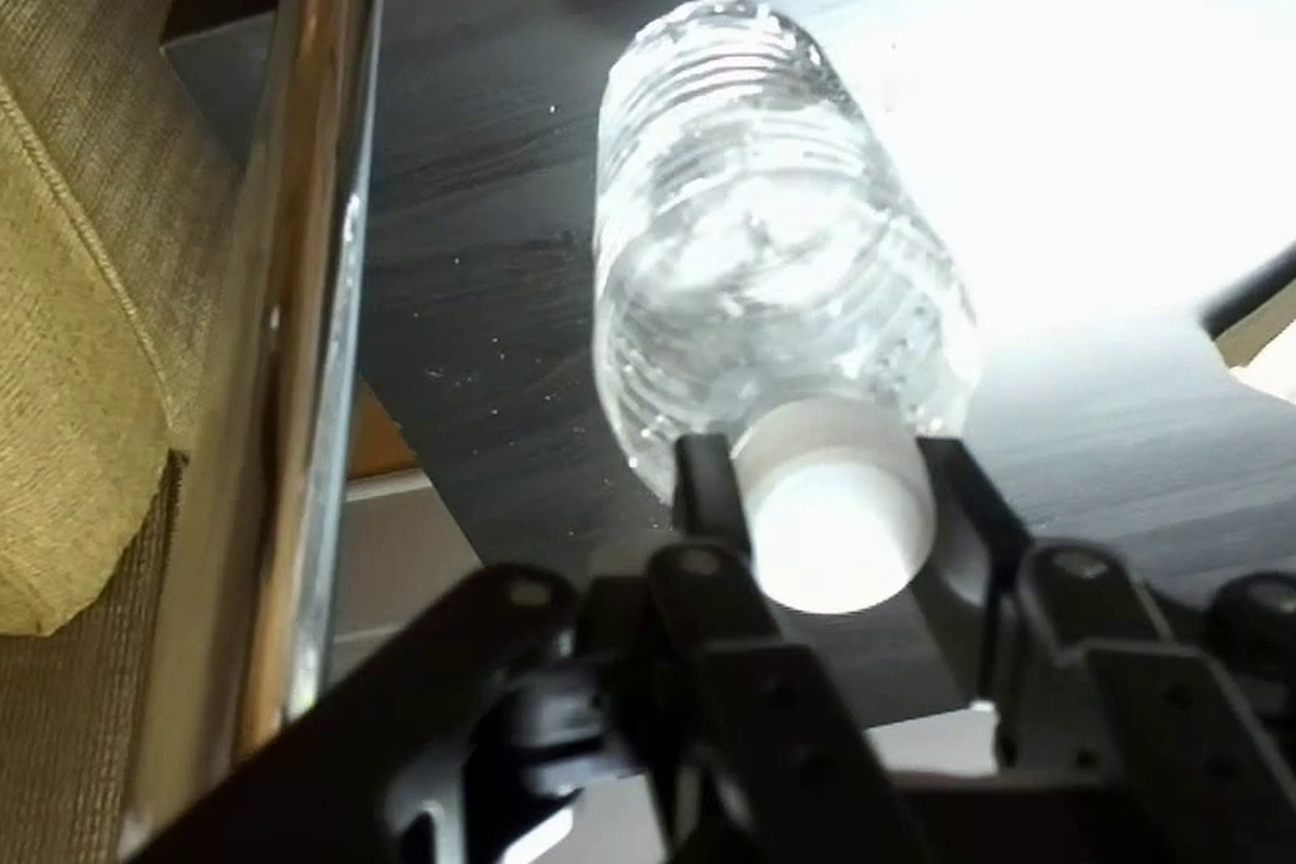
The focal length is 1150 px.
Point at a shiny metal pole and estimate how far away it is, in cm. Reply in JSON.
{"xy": [244, 601], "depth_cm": 16.8}
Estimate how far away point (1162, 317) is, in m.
0.449
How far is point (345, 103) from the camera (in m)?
0.252
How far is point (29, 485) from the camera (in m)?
0.477
